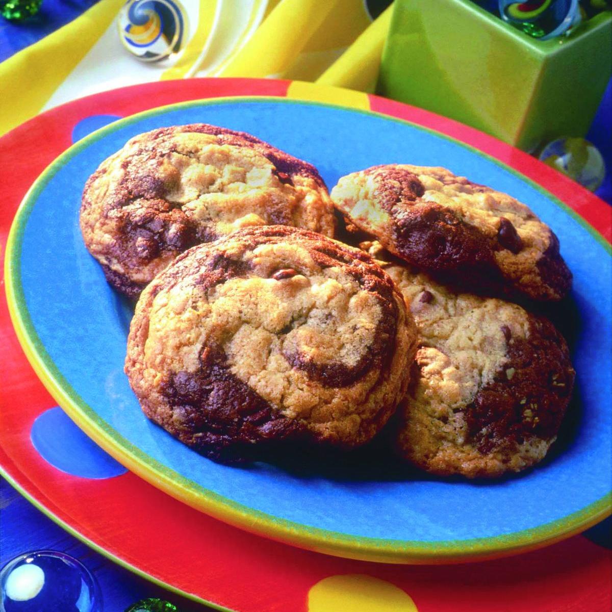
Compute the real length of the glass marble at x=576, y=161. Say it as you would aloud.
three centimetres

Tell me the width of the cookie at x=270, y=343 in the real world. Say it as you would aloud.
eight centimetres

